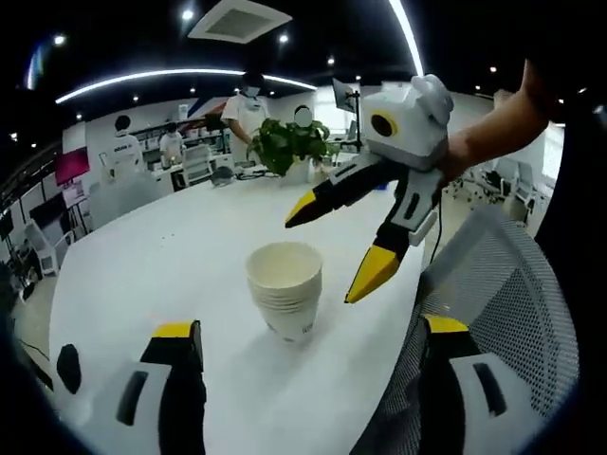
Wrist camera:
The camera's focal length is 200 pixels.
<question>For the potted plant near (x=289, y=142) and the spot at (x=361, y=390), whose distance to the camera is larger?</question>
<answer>The potted plant near (x=289, y=142).</answer>
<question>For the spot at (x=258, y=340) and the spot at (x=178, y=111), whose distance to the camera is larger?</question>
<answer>The spot at (x=178, y=111).</answer>
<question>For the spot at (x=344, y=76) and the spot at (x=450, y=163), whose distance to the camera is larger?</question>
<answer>The spot at (x=344, y=76).</answer>
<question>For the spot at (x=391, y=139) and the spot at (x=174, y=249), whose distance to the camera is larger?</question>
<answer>The spot at (x=174, y=249).</answer>
